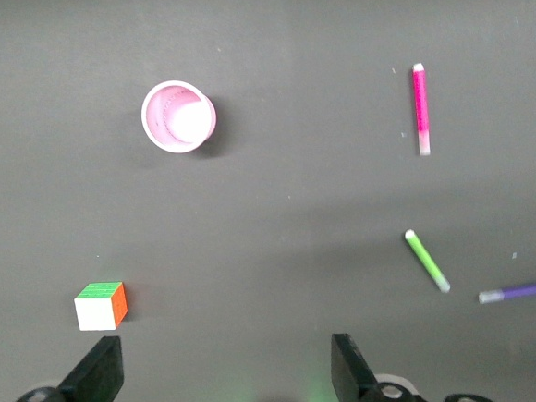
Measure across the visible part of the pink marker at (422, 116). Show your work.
Real span: about 13.5 cm
Edge pixels: (418, 64), (426, 154)
Span in the image = sqrt((426 - 418)^2 + (154 - 64)^2) = 90 px
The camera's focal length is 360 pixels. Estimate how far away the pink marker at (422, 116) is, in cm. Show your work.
Depth = focal length * real span / span in the image = 360 * 13.5 / 90 = 54.0 cm
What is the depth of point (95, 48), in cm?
52.8
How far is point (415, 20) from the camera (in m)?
0.51
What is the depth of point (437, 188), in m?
0.58
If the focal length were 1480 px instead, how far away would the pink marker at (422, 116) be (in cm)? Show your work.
Depth = focal length * real span / span in the image = 1480 * 13.5 / 90 = 222.0 cm
